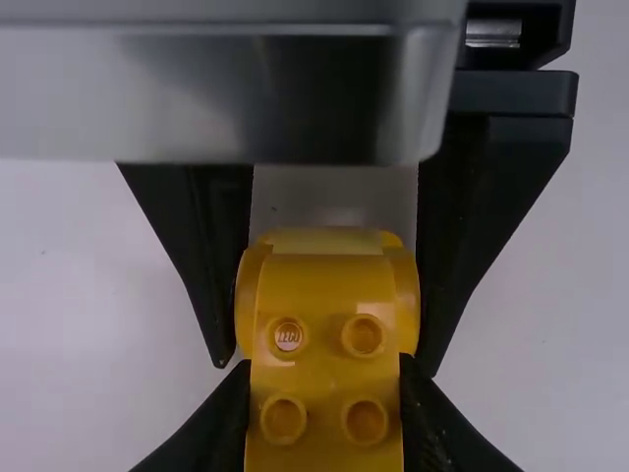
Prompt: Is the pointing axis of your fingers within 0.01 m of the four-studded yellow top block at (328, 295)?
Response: No.

